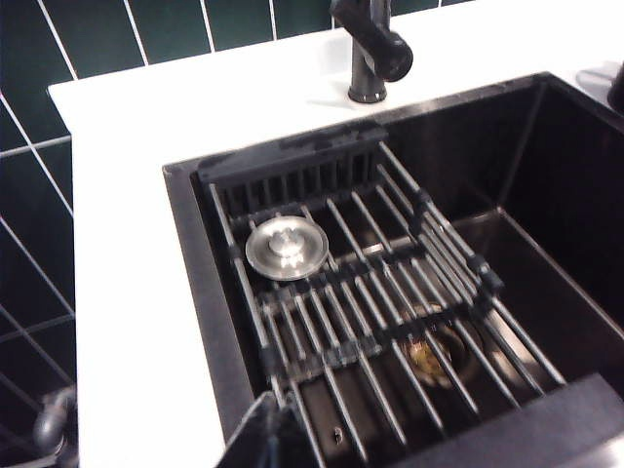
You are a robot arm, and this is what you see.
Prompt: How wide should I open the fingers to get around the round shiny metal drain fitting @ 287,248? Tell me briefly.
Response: Just about 85 millimeters.

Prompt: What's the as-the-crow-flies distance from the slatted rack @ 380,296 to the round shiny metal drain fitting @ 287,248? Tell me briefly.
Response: I'd say 106 millimeters.

